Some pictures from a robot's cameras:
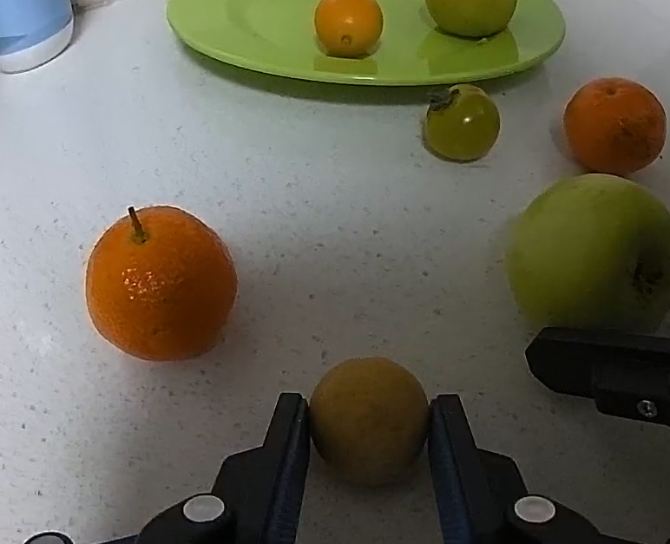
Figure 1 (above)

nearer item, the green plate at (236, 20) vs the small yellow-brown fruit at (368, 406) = The small yellow-brown fruit.
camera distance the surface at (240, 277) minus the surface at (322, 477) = 3.9cm.
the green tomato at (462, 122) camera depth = 18.2cm.
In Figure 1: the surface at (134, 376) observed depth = 13.9cm.
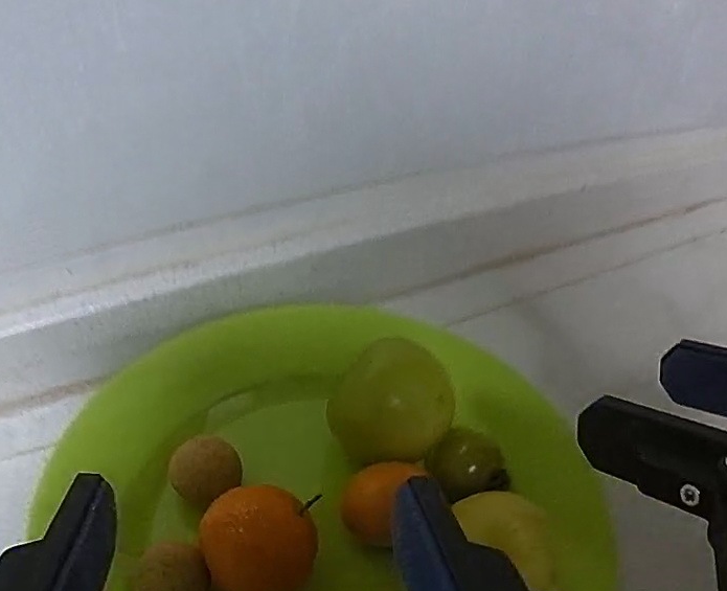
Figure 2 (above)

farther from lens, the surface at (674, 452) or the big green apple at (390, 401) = The big green apple at (390, 401).
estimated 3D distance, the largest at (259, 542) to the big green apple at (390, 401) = 7.1cm.
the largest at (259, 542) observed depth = 19.0cm.
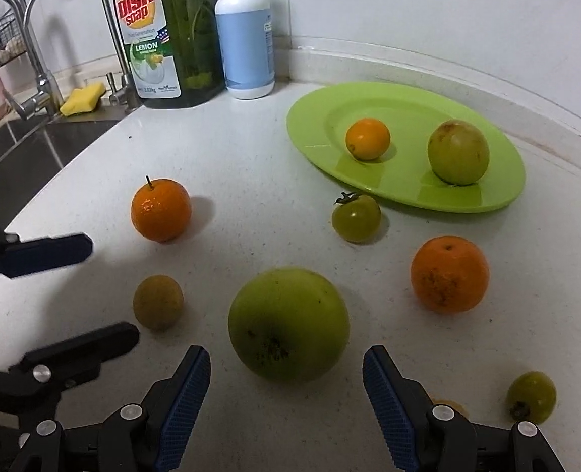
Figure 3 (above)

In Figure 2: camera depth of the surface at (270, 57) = 23.8cm.
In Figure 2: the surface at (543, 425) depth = 26.3cm.
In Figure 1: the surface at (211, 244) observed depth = 13.4cm.
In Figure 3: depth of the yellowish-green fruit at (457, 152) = 19.1cm.
